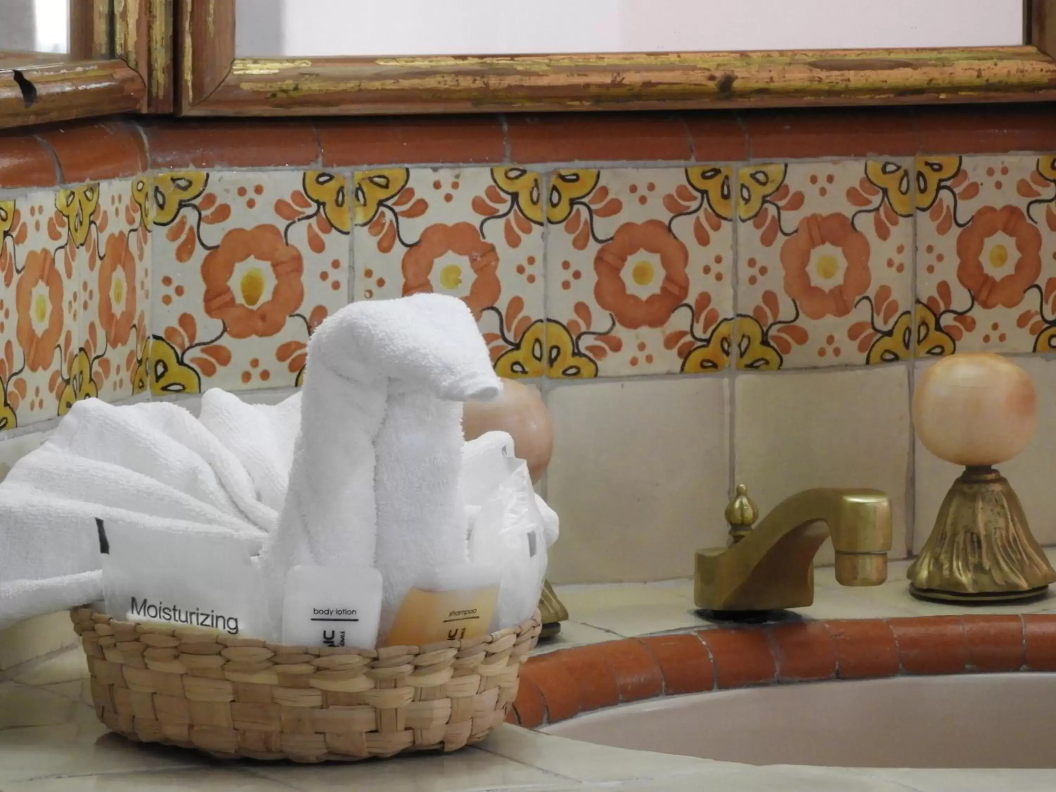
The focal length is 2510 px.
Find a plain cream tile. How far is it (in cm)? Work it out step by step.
Location: (636, 476)
Edge pixels: (600, 580), (672, 379)
Size in the image = √((672 - 600)² + (580 - 379)²) = 214 px
Real size ≈ 12.5 cm
Distance from the camera = focal length × real size / size in the image = 2510 × 12.5 / 214 = 146.6 cm
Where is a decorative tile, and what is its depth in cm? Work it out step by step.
Location: (114, 297)
Edge pixels: (101, 398), (127, 178)
Size in the image = √((127 - 101)² + (398 - 178)²) = 222 px
Real size ≈ 11.7 cm
Distance from the camera = focal length × real size / size in the image = 2510 × 11.7 / 222 = 132.3 cm
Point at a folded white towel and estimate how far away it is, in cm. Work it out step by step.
Location: (366, 463)
Edge pixels: (278, 618), (423, 295)
Size in the image = √((423 - 278)² + (618 - 295)²) = 354 px
Real size ≈ 15.7 cm
Distance from the camera = focal length × real size / size in the image = 2510 × 15.7 / 354 = 111.3 cm
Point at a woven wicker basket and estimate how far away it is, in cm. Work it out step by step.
Location: (296, 690)
Edge pixels: (93, 683), (514, 696)
Size in the image = √((514 - 93)² + (696 - 683)²) = 421 px
Real size ≈ 18.8 cm
Distance from the camera = focal length × real size / size in the image = 2510 × 18.8 / 421 = 112.1 cm
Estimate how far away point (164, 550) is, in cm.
114.2
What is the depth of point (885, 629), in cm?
141.4
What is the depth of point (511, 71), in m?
1.397
